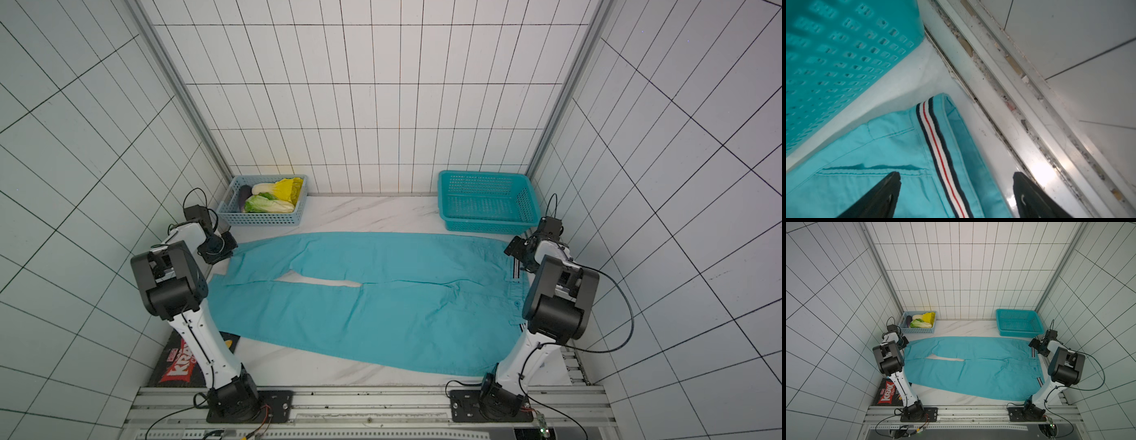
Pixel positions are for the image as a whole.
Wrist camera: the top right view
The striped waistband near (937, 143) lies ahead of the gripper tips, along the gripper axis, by 2.3 cm.
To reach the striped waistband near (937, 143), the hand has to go left.
